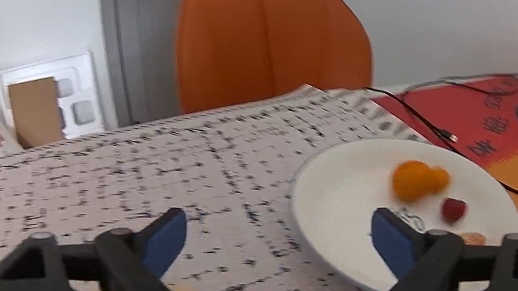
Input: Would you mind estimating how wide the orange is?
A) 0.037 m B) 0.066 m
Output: A)
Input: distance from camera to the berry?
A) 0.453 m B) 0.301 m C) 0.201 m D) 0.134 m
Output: B)
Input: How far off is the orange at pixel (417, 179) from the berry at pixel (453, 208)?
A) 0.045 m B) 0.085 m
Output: A)
